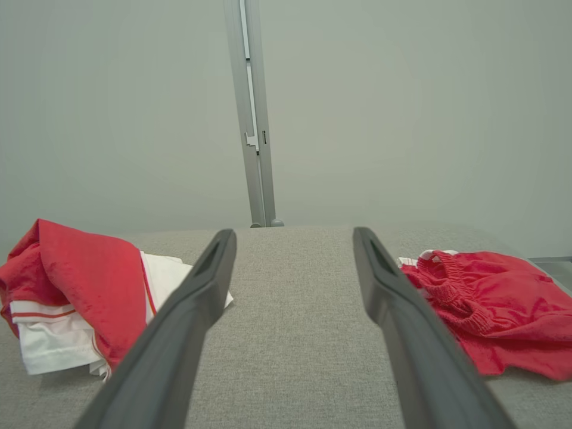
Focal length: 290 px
[INFO] pixel (407,81) or pixel (566,409) farther away: Pixel (407,81).
[INFO] camera-to-pixel (266,159) distance: 82.3 cm.
[INFO] pixel (475,168) depth estimate: 80.2 cm.
[INFO] pixel (30,406) z distance from camera: 23.8 cm.
